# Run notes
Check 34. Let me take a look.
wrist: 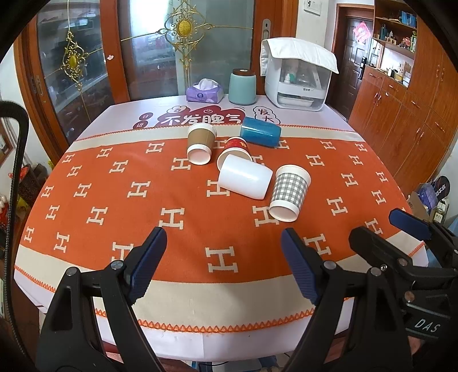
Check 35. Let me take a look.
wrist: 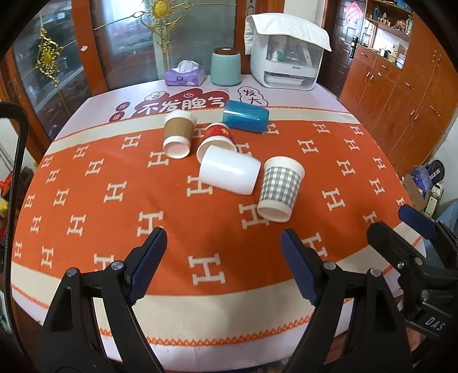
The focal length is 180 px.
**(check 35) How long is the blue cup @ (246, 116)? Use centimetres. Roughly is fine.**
It comes to about 10 cm.

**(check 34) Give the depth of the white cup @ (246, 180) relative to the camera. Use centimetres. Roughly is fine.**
I'd estimate 33 cm.

